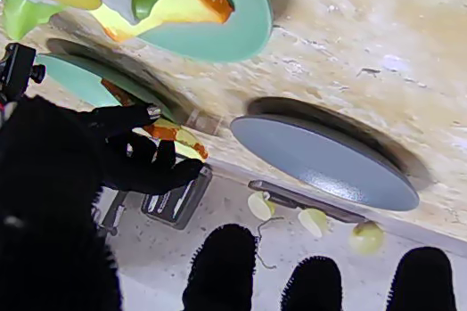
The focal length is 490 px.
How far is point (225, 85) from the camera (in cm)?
40.3
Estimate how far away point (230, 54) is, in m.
0.28
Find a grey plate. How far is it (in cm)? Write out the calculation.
Location: (315, 153)
Edge pixels: (234, 121), (418, 197)
Size in the image = √((418 − 234)² + (197 − 121)²) = 199 px
True size ≈ 16.7 cm
Distance from the camera = focal length × true size ÷ size in the image = 490 × 16.7 ÷ 199 = 41.1 cm
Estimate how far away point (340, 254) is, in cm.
67.0
